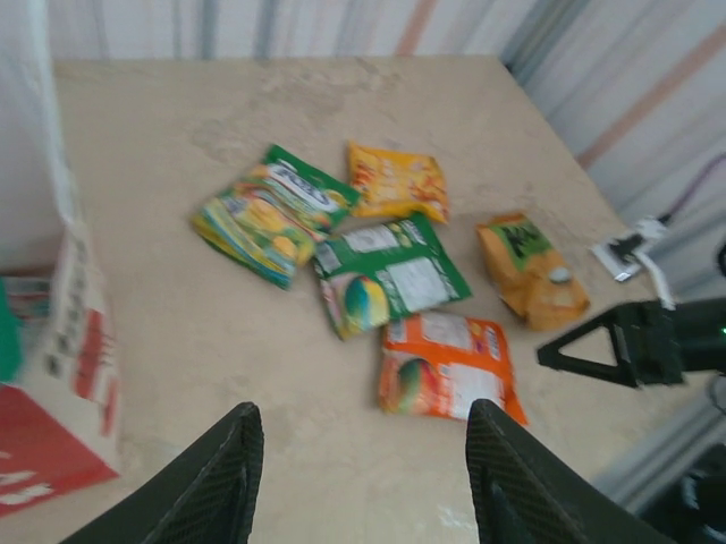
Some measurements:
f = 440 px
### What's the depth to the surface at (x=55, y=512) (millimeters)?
333mm

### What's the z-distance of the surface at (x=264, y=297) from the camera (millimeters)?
476mm

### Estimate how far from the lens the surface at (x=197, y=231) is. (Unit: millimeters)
486mm

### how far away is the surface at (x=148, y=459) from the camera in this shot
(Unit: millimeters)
369mm

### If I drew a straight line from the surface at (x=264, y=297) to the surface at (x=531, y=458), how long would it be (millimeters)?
425mm

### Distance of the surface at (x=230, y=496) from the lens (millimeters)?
83mm

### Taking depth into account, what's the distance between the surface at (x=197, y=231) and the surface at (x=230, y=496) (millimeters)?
439mm

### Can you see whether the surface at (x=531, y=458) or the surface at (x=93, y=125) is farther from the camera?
the surface at (x=93, y=125)

